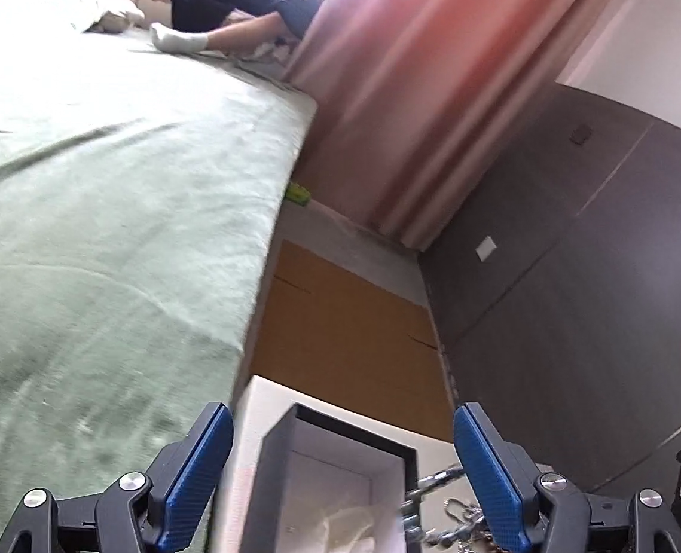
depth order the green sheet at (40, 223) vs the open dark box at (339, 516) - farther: The green sheet.
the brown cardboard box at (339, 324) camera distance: 1149 mm.
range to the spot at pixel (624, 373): 651 mm.
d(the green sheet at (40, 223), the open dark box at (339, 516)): 381 mm.
